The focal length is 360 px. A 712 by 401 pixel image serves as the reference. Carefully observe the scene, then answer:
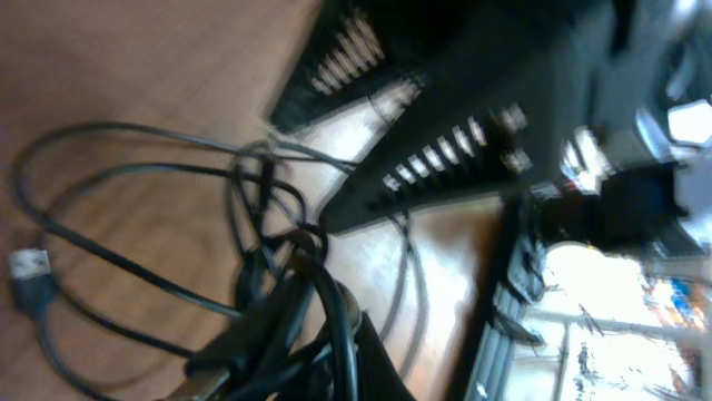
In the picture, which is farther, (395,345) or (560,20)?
(395,345)

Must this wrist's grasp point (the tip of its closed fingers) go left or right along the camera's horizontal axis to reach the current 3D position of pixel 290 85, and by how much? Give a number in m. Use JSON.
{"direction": "left", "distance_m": 0.026}

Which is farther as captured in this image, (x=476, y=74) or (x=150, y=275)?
(x=150, y=275)

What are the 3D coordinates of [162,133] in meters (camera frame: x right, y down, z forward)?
(-0.120, -0.042, 0.223)

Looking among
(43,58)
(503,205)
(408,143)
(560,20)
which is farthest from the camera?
(503,205)

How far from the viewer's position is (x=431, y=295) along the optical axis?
13.87 inches

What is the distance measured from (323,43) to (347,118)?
16.9 centimetres

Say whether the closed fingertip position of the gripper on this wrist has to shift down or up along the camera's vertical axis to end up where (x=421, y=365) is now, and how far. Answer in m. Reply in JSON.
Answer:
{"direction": "down", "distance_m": 0.120}

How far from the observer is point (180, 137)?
0.752ft

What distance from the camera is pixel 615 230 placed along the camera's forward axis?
0.35m

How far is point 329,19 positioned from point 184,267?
6.72 inches

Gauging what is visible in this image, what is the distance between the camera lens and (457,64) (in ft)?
0.29

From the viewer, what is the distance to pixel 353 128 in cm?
31.5

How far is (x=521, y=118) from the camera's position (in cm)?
10.2

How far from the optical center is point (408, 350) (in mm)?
329

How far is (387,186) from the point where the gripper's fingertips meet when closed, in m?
0.05

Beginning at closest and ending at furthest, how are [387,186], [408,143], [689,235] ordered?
1. [408,143]
2. [387,186]
3. [689,235]

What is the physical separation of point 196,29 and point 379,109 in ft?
0.53

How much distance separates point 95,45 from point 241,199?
0.12m

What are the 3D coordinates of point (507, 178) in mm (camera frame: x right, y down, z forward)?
(50, -7, 119)

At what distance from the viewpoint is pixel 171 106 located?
8.97 inches

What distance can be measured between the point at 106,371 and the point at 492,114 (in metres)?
0.23

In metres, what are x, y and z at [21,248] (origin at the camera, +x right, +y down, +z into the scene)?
(-0.168, 0.024, 0.180)

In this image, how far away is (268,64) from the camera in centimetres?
27.1

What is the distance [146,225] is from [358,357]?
0.630ft

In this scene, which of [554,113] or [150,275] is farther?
[150,275]

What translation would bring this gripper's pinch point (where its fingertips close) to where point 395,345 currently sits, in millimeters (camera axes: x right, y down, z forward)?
(35, 94, 225)
